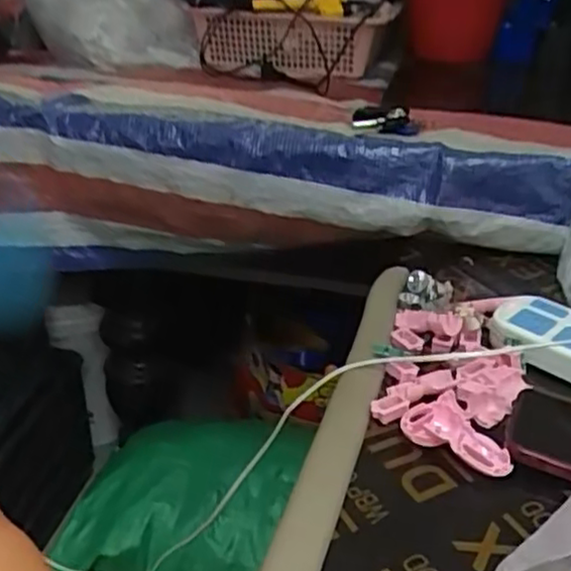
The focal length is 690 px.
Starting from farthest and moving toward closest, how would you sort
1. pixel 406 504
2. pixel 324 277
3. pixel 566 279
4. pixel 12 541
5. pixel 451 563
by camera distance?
pixel 324 277, pixel 566 279, pixel 406 504, pixel 451 563, pixel 12 541

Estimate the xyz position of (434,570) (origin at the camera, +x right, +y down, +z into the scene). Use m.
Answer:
(0.092, 0.176, 0.423)

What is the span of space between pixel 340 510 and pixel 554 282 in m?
0.396

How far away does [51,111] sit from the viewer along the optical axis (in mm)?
833

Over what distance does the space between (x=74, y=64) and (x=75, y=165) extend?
38.2 centimetres

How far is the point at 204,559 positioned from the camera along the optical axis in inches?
38.57

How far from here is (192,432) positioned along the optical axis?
1170 mm

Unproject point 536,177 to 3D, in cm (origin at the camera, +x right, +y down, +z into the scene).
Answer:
(26.7, -11.5, 74.0)

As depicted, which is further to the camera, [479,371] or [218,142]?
[218,142]

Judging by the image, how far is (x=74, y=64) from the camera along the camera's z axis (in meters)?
1.146

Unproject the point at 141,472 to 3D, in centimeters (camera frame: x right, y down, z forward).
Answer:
(-22.5, 29.3, 107.4)

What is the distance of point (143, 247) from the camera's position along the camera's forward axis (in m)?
0.900

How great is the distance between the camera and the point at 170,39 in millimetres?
1142

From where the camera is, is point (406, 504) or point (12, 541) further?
point (406, 504)

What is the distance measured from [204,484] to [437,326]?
0.593 metres

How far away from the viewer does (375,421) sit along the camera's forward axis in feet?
1.759

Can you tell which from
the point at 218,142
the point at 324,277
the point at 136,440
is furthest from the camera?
the point at 136,440

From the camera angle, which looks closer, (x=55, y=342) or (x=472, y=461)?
(x=472, y=461)

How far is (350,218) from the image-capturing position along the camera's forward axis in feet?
2.556

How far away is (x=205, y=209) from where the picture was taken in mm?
817

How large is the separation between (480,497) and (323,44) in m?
0.769

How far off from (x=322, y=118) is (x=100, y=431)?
0.893 metres

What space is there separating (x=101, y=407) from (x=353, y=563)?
104.4 cm
